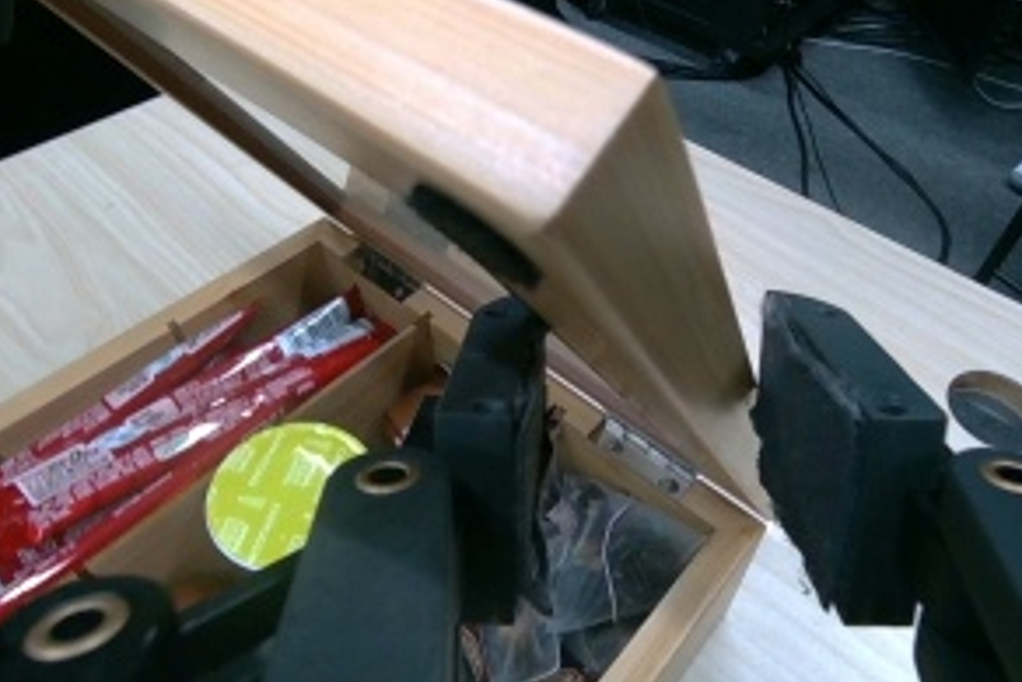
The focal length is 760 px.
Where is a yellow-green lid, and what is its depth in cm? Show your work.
Pixel: (271, 477)
Opposite edges: (227, 556), (313, 425)
Apparent size = sqrt((313 - 227)**2 + (556 - 425)**2) = 157 px
Physical size ~ 4.9 cm
Depth = focal length * physical size / apparent size = 760 * 4.9 / 157 = 23.7 cm
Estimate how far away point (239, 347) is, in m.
0.30
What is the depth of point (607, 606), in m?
0.24
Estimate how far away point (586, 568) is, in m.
0.24
